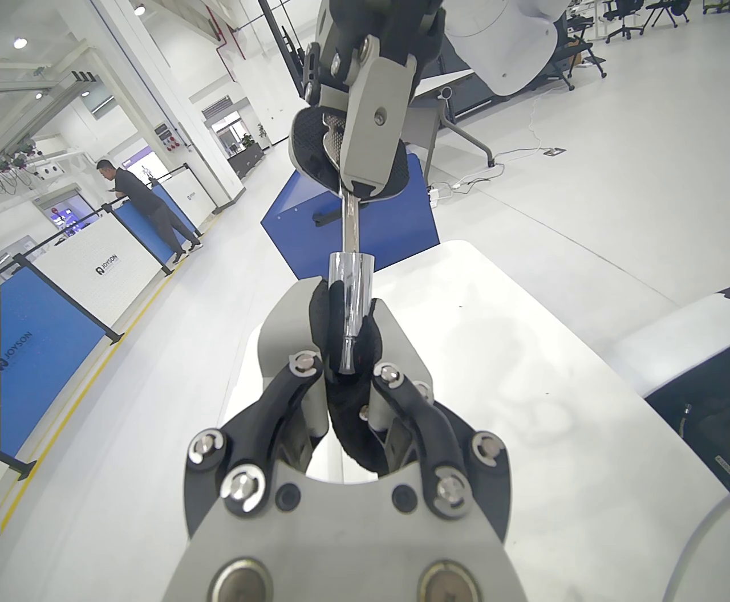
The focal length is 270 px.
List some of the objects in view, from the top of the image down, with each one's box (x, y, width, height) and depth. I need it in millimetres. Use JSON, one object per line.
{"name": "black office chair", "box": [546, 15, 61, 76], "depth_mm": 2984}
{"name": "blue box", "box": [261, 154, 179, 125], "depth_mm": 685}
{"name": "white barrier panel", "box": [161, 169, 55, 59], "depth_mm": 4918}
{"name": "blue barrier panel", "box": [114, 202, 71, 61], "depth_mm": 3749}
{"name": "white barrier panel", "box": [33, 213, 128, 114], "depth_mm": 3109}

